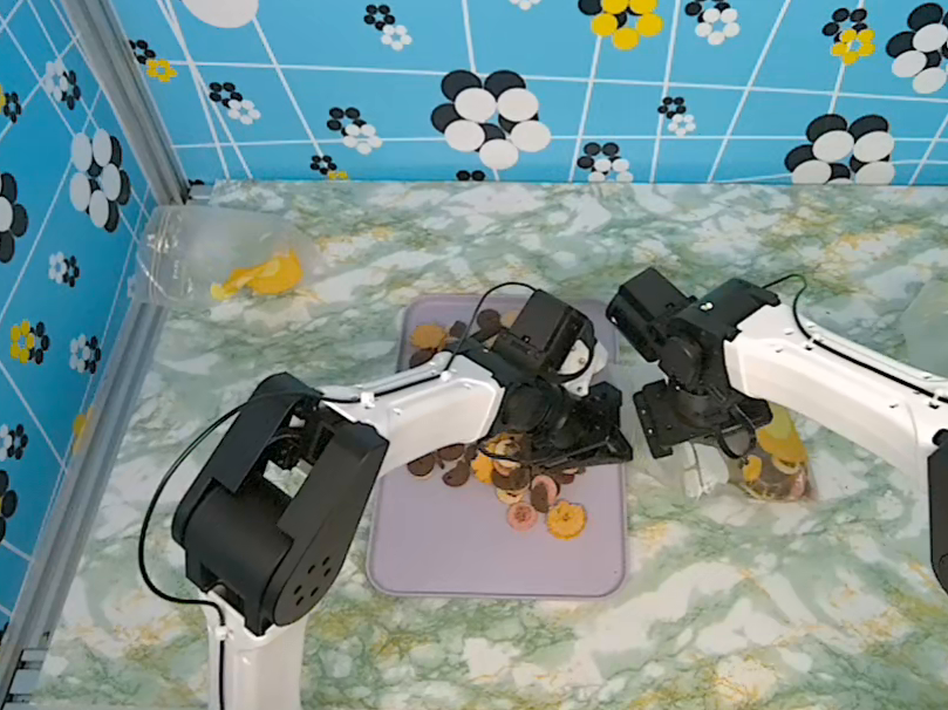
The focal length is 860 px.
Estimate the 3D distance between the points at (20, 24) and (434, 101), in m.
0.482
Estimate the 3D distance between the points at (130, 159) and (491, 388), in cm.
75.0
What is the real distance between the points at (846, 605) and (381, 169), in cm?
81.6
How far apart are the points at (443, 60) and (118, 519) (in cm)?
65.7
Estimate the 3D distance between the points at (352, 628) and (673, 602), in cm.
32.2
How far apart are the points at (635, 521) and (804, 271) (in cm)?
42.8
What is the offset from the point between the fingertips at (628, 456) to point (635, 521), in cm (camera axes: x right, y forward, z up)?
0.8, 0.3, -7.1
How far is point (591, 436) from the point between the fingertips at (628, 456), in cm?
10.5
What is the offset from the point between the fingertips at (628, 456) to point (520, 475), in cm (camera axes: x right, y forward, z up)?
-11.5, 1.8, -2.4
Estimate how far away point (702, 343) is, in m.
0.664
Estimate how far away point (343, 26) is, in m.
1.068
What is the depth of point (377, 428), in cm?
54.9
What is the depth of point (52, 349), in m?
0.977
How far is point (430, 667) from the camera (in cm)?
83.2
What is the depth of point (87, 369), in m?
1.055
